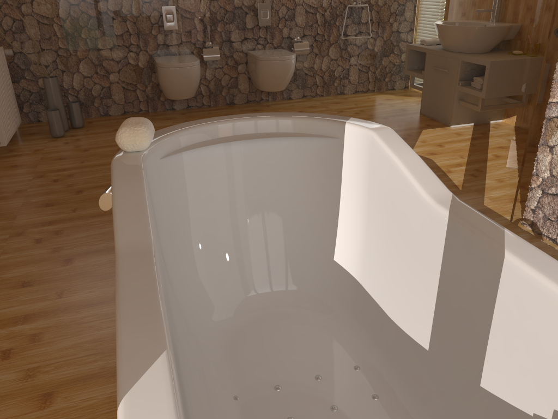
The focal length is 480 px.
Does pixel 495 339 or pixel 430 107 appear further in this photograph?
pixel 430 107

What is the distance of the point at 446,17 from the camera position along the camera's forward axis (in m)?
4.60

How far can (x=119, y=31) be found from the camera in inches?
168

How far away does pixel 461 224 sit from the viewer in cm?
116

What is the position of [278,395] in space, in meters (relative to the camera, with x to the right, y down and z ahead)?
(0.00, 0.53, 1.39)

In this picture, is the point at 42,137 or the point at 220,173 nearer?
the point at 220,173

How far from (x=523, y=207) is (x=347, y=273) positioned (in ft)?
3.81

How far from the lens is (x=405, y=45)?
16.8ft

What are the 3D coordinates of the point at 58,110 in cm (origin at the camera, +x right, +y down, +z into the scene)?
(-177, -79, 386)

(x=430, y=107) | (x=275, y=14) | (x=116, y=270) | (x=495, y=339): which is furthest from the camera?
(x=275, y=14)

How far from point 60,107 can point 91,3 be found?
937 millimetres

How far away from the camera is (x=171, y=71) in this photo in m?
4.05

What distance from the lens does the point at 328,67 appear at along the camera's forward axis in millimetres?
4970

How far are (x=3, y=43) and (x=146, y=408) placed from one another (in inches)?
170

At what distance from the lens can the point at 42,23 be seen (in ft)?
13.3

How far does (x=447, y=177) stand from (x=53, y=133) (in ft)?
9.95

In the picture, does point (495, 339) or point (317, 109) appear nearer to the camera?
point (495, 339)

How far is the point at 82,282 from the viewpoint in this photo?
6.63 ft

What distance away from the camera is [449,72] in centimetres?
391

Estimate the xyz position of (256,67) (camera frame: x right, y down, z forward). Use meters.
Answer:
(-0.21, -1.29, 4.42)

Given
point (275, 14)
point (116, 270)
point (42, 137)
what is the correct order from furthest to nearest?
point (275, 14) → point (42, 137) → point (116, 270)

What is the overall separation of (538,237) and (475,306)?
1.38 meters

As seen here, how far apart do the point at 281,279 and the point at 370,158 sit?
57cm
